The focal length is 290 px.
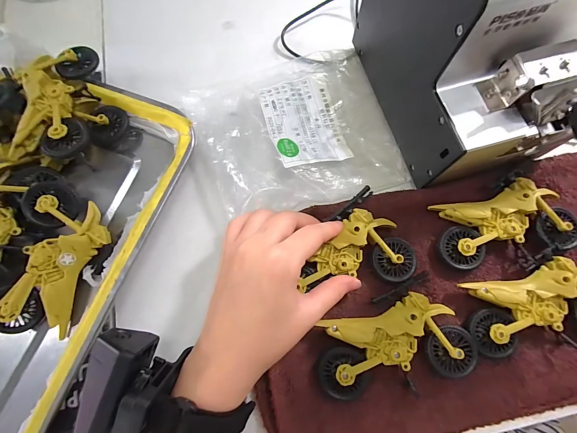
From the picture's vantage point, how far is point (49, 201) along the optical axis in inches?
9.02

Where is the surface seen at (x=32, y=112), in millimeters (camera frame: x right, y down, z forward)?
(-218, -89, 246)

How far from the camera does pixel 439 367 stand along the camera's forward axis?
22.0 centimetres

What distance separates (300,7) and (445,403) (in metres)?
0.417

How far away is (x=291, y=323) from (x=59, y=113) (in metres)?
0.261

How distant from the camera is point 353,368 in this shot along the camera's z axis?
0.709 ft

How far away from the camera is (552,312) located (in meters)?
0.224

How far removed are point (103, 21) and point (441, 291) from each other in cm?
45.7

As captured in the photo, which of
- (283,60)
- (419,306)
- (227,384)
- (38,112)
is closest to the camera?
(227,384)

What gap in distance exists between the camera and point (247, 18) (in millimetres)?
335

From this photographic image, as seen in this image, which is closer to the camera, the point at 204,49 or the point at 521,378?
the point at 521,378

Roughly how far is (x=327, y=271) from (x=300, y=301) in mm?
47

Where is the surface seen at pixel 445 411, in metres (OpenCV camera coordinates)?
(0.119, 0.148, 0.220)

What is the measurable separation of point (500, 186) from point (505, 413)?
7.14 inches

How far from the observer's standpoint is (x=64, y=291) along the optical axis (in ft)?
0.758

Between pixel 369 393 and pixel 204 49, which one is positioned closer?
pixel 369 393

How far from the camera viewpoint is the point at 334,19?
33.0 cm

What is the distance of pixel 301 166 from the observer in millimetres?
256

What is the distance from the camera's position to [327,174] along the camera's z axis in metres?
0.258

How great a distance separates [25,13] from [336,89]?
1.184 feet

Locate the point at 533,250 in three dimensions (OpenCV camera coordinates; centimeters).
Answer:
(20.6, 2.9, 24.4)

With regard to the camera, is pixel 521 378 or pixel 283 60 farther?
pixel 283 60

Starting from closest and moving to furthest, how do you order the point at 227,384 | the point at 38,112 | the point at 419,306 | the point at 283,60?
1. the point at 227,384
2. the point at 419,306
3. the point at 38,112
4. the point at 283,60
